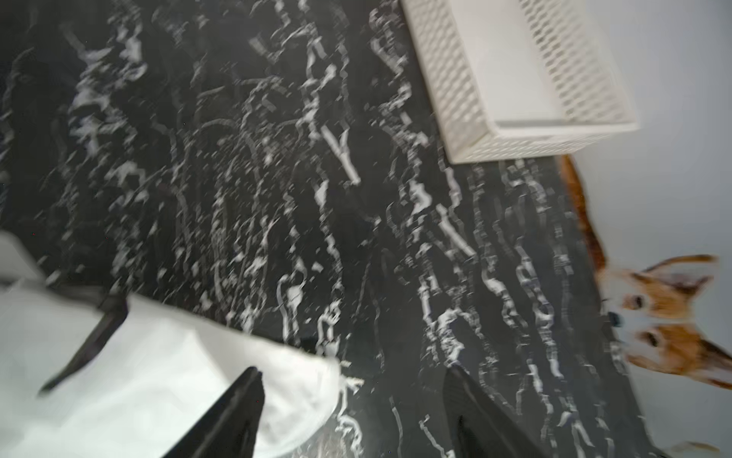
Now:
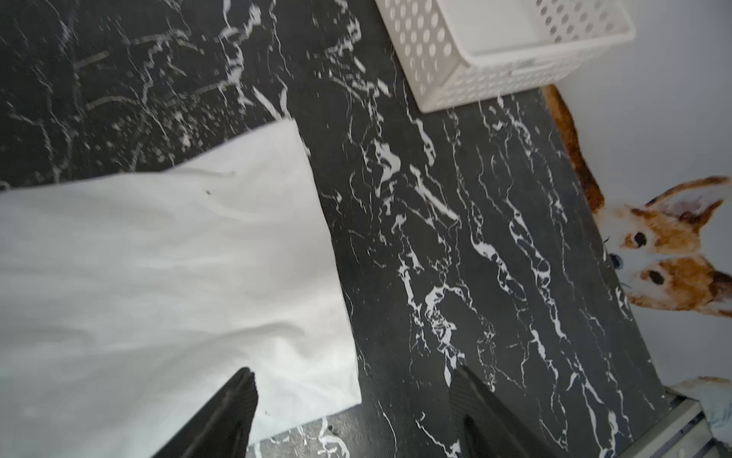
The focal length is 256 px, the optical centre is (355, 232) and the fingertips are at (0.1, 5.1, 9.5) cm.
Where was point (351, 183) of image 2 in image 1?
[388, 211]
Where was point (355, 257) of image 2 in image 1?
[384, 272]
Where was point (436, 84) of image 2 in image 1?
[467, 144]
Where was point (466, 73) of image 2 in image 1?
[492, 139]
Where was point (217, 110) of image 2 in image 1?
[293, 140]
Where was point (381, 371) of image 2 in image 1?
[395, 372]
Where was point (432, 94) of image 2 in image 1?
[463, 150]
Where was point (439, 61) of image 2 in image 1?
[471, 127]
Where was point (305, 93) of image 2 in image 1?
[361, 135]
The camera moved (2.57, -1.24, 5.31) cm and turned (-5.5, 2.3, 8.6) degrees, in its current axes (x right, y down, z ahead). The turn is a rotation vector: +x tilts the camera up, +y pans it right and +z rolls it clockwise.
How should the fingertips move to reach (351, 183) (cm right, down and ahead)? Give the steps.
Match in image 1: (388, 211)
Lens distortion: small
Corrected for the turn = (388, 211) rotated by (5.5, -2.3, -8.6) degrees = (373, 182)
Parallax in x = 373 - 351 = 22 px
Pixels from centre = 373 - 355 = 18 px
Depth = (focal length × move right - pixels from centre × move ahead) / parallax = (256 × 2.57 - 18 × 5.31) / 22 = (657.92 - 95.58) / 22 = 562.34 / 22 = 25.6 cm
Right of the camera ≈ -0.3 cm
Down from the camera ≈ -4.6 cm
From the fingertips = (right, down, depth) - fingertips = (-0.3, -4.6, 25.6) - (0.1, 5.1, 9.5) = (-0.4, -9.7, 16.1) cm
Between the fingers? no
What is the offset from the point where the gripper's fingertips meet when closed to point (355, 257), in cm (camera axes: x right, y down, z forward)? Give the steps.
Match in image 1: (384, 272)
Lens distortion: small
Corrected for the turn = (384, 272) rotated by (5.5, -2.3, -8.6) degrees = (377, 243)
Parallax in x = 377 - 355 = 22 px
Pixels from centre = 377 - 355 = 22 px
Depth = (focal length × move right - pixels from centre × move ahead) / parallax = (256 × 2.57 - 22 × 5.31) / 22 = (657.92 - 116.82) / 22 = 541.1 / 22 = 24.6 cm
Right of the camera = (x - centre x) × depth / focal length = (355 - 355) × 24.6 / 256 = 0.0 cm
Down from the camera = (y - centre y) × depth / focal length = (257 - 232) × 24.6 / 256 = 2.4 cm
From the fingertips = (right, down, depth) - fingertips = (0.0, 2.4, 24.6) - (0.1, 5.1, 9.5) = (-0.1, -2.7, 15.1) cm
Between the fingers? no
